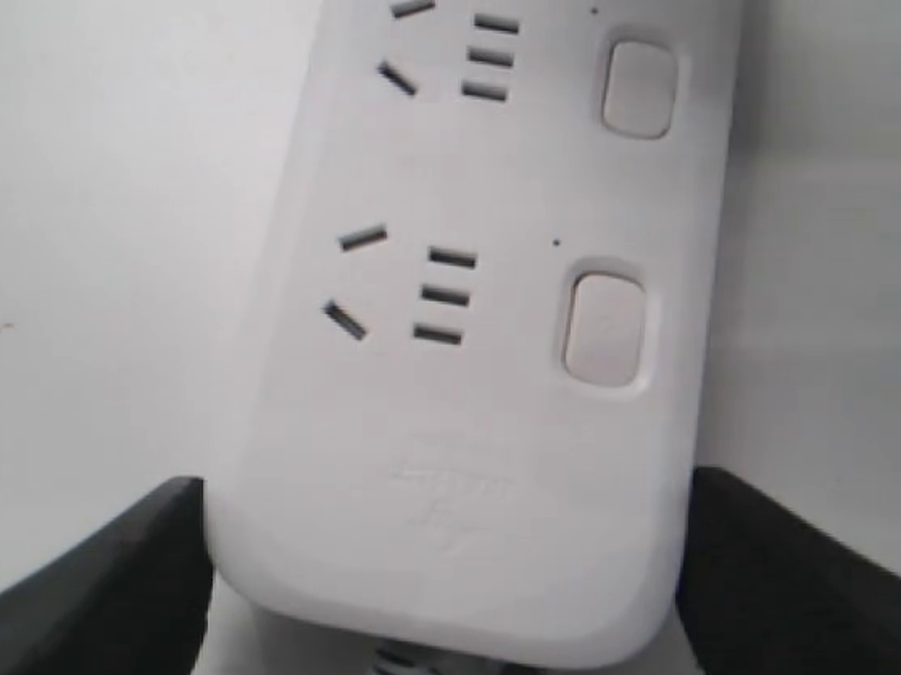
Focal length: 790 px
Straight-line distance, gripper fingertips to the power strip near (452, 467)? Answer: Around 0.020 m to the power strip near (452, 467).
Straight-line distance, gripper fingertips to the switch near (606, 318)? Answer: Around 0.043 m to the switch near (606, 318).
